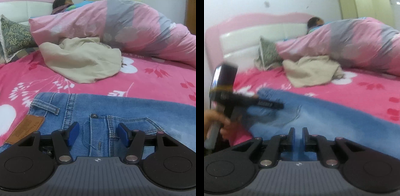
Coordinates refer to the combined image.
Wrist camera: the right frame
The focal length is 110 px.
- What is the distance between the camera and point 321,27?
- 54.9 centimetres.
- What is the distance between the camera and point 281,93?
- 35.8 centimetres.
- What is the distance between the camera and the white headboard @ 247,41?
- 79.3 centimetres.
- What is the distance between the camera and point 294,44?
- 61.3 centimetres.
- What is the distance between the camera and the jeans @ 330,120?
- 24.7 centimetres.
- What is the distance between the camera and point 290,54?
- 61.8 centimetres.
